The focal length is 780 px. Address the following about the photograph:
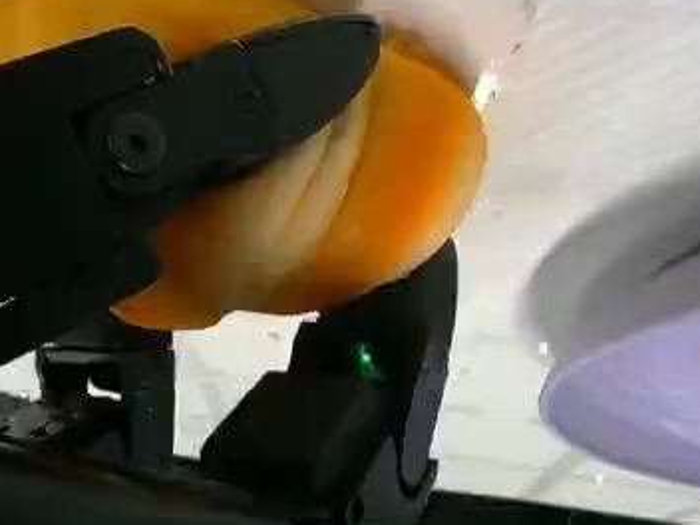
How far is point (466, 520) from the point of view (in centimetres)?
74.7

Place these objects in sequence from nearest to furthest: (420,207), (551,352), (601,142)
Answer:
(420,207)
(601,142)
(551,352)

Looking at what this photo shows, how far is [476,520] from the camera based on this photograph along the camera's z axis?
0.748 meters

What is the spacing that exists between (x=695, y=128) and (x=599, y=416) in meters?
0.128

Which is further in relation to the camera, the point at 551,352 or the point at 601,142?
the point at 551,352

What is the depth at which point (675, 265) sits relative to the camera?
0.562 ft

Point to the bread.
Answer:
[347, 197]

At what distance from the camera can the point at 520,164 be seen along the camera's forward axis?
0.529 feet

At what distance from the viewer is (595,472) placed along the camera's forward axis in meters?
0.386

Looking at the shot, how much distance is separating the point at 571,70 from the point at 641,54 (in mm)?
11

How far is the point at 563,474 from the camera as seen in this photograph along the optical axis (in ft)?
1.312

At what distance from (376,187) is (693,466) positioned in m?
0.213

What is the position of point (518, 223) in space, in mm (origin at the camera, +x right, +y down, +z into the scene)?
(38, -9, 182)

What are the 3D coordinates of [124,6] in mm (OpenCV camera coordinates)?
(-31, -35, 110)

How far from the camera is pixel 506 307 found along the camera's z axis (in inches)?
8.84

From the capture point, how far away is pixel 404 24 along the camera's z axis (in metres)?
0.131

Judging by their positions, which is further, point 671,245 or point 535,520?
point 535,520

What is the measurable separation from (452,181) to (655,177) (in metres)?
0.062
